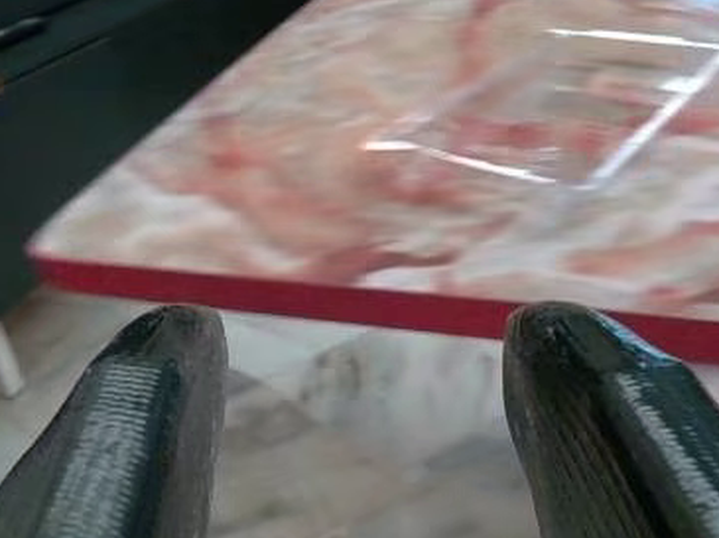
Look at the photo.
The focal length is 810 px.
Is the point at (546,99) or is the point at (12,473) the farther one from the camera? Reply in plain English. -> That's the point at (546,99).
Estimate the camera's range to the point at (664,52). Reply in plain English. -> Roughly 48.8 cm.
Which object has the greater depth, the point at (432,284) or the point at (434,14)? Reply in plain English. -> I'd go with the point at (434,14).
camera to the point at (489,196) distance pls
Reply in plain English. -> 35.1 cm or so.
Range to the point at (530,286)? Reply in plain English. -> Roughly 29.1 cm from the viewpoint.
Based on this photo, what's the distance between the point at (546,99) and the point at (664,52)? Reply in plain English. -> Just about 10.1 cm.
